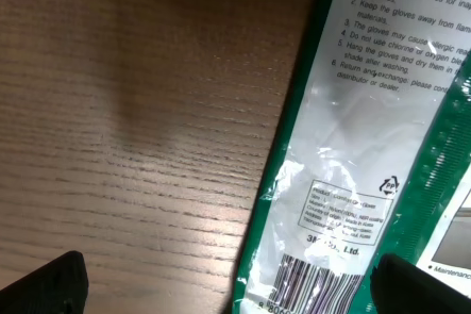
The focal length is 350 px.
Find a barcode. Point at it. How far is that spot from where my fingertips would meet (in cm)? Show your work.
Where the fingertips would meet: at (224, 272), depth ≈ 9.5 cm
Barcode: at (314, 293), depth ≈ 15.2 cm
Forward = object depth - fingertip depth = 15.2 - 9.5 = 5.7 cm
Right of the fingertips ≈ 3.9 cm
Down from the fingertips ≈ 3.0 cm
Distance = √(forward² + right² + down²) = √(5.7² + 3.9² + 3.0²) = 7.5 cm
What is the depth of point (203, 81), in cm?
13.1
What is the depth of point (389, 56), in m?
0.119
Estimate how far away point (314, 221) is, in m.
0.142
